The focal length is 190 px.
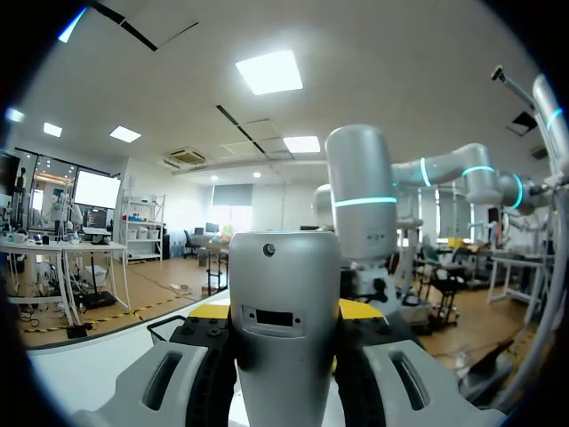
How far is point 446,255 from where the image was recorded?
3.15 meters

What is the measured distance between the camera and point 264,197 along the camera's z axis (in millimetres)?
5518

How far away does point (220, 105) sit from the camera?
6.829 ft

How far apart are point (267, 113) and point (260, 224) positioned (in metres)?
3.57

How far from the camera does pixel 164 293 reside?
84.98 inches

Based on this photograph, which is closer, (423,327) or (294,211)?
(423,327)

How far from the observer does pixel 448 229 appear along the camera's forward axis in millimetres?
3697

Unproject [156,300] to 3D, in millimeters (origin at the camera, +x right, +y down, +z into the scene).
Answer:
(-1745, 1052, 1860)

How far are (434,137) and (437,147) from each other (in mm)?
385

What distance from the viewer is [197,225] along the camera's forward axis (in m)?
5.83

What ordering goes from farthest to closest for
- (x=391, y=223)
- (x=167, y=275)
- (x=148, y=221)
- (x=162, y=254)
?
1. (x=162, y=254)
2. (x=148, y=221)
3. (x=167, y=275)
4. (x=391, y=223)

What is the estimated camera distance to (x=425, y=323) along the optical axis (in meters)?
1.40

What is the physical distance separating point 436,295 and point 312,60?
11.739 ft

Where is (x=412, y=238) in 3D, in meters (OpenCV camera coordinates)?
(1.451, 0.218, 1.855)

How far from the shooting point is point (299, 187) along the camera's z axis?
5387 mm

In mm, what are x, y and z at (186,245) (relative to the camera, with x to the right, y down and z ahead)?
(-3159, 766, 5169)

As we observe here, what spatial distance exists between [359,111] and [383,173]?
250.6 centimetres

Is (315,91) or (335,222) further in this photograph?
(315,91)

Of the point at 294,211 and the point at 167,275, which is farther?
the point at 294,211

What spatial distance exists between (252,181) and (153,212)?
305.0cm

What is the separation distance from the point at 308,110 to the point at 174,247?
5.12 m

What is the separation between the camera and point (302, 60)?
53.22 inches

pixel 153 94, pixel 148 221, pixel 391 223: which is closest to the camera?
pixel 391 223
